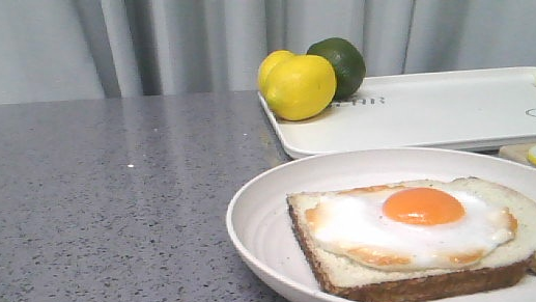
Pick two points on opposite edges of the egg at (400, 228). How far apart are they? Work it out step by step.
True size ≈ 10.5 cm
Opposite edges: (309, 228), (516, 228)
Size in the image = 516 − 309 = 207 px
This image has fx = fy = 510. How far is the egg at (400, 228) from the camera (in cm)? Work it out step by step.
Distance = focal length × true size ÷ size in the image = 510 × 10.5 ÷ 207 = 25.9 cm
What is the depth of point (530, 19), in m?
0.711
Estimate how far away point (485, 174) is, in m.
0.329
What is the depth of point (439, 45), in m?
0.718
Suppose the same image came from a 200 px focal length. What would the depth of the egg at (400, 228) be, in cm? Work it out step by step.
Distance = focal length × true size ÷ size in the image = 200 × 10.5 ÷ 207 = 10.1 cm
